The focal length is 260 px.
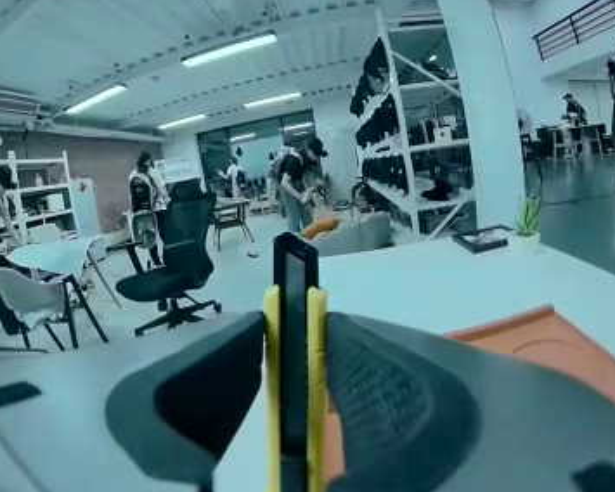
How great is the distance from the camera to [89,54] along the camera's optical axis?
2.106 metres

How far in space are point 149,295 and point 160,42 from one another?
10.275ft

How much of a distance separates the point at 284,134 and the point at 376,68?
298.6 cm

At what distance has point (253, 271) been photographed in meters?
2.892

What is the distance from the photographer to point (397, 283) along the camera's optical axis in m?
0.515

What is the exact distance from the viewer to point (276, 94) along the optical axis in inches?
157.45

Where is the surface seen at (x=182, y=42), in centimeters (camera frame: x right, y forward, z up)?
(-165.6, 253.7, 259.2)

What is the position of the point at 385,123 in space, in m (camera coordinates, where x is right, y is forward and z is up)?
(0.589, 1.747, 0.882)

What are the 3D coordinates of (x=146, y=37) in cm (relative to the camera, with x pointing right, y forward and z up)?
(-197.9, 218.4, 242.8)

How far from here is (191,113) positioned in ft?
12.903

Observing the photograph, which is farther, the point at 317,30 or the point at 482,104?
the point at 317,30

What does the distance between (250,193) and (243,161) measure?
600 millimetres

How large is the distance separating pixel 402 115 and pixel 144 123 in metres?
4.566

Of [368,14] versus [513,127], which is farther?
[368,14]

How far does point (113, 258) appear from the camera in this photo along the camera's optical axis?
4039 mm

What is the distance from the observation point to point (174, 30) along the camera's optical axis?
2221 mm

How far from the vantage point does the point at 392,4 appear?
213.8cm

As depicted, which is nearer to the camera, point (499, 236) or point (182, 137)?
point (499, 236)

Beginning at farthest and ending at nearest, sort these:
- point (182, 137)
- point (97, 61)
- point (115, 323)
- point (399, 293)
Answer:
point (182, 137)
point (97, 61)
point (115, 323)
point (399, 293)

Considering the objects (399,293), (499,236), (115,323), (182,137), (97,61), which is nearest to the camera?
(399,293)

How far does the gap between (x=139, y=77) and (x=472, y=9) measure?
4062 millimetres

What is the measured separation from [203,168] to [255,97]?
1740mm

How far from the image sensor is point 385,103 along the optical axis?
1.585 m
